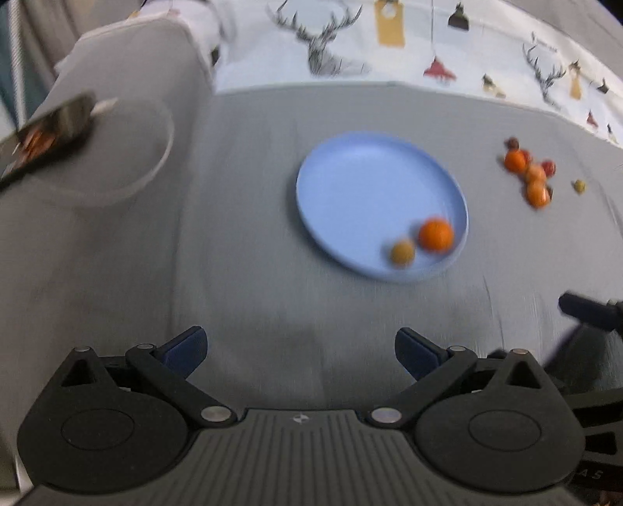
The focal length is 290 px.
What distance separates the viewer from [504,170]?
0.364 metres

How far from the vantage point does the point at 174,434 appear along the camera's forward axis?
49mm

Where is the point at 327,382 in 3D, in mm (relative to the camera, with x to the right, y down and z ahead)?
(22, 112, 250)

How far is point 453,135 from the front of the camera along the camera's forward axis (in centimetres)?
39.5

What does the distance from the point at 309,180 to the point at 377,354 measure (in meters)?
0.201

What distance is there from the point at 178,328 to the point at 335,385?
15.9cm

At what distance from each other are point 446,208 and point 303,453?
338 millimetres

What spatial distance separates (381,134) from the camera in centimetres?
34.9

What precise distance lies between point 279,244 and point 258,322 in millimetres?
86

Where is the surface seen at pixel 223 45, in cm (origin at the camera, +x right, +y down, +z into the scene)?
(-15.3, -40.8, 42.4)

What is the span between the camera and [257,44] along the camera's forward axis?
0.443 meters

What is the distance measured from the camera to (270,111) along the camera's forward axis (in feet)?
1.341

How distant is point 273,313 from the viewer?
27.5 cm

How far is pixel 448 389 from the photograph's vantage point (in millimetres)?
70

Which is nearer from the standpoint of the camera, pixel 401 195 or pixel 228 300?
pixel 228 300

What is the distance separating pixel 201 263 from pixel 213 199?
0.085 meters

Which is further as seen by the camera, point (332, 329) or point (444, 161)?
point (444, 161)

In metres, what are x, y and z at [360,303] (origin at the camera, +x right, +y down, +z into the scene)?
(0.056, 0.042, 0.279)

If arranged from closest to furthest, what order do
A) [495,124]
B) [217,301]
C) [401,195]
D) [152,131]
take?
[152,131] < [217,301] < [401,195] < [495,124]

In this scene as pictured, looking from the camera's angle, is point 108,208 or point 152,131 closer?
point 108,208

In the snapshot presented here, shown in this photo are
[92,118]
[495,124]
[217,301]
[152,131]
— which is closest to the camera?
[92,118]

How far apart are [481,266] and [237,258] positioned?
0.914 ft

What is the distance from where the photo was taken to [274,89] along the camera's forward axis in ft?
1.437
